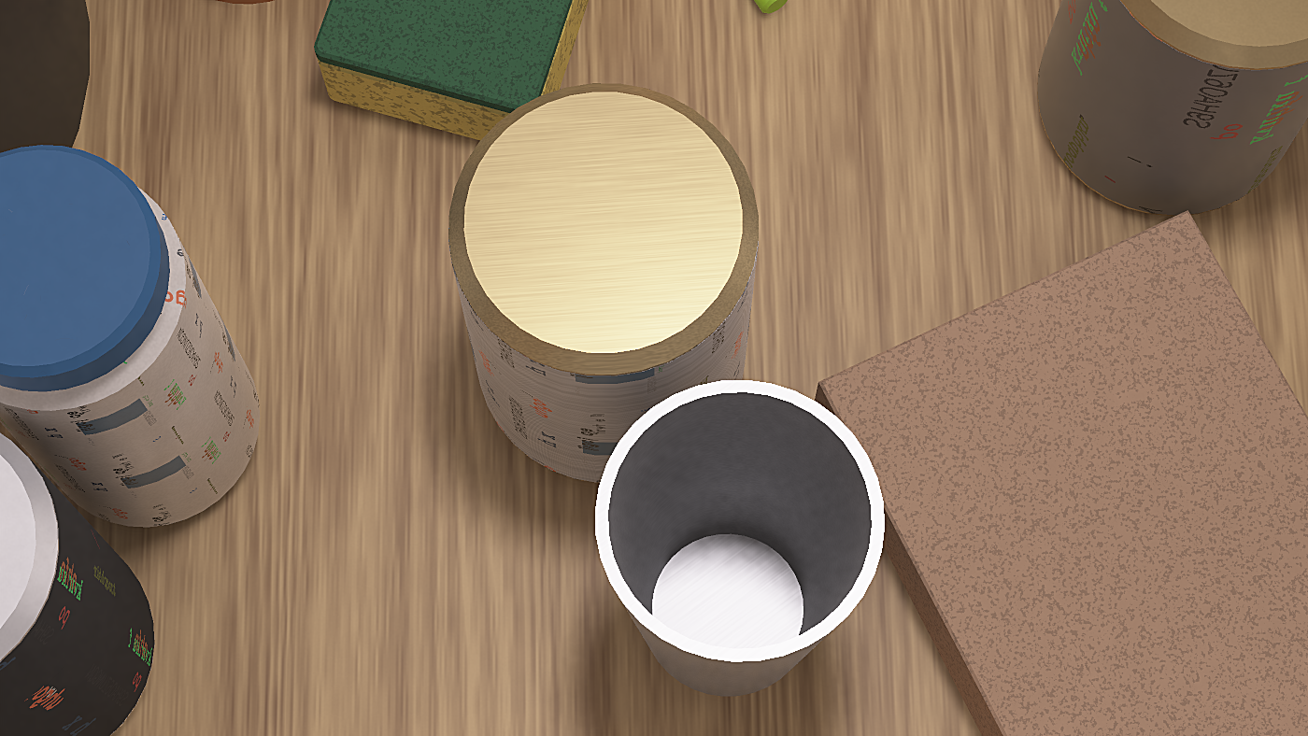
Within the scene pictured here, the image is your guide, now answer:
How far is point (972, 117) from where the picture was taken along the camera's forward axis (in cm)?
72.2

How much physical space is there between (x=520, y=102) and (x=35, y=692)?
20.8cm

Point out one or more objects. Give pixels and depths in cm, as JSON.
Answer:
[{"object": "can", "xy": [601, 266], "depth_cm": 59.2}]

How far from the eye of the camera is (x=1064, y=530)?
657 mm

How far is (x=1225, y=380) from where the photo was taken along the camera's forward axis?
0.67m

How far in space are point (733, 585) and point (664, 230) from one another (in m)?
0.12

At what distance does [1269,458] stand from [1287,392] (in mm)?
19

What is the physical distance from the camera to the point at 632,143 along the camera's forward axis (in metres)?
0.60

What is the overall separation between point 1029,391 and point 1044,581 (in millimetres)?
51

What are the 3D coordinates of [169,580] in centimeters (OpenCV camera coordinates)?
(-13.1, 5.8, 68.2)

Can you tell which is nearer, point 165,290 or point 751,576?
point 165,290

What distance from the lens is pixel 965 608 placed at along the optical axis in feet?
2.14

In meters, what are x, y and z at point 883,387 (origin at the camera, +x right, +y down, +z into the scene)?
(0.061, 0.005, 0.669)

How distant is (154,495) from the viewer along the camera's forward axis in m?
0.65

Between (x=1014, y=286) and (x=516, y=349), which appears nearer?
(x=516, y=349)

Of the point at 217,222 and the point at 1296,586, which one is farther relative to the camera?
the point at 217,222

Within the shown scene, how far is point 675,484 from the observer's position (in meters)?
0.63

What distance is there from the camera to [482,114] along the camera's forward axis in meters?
0.70
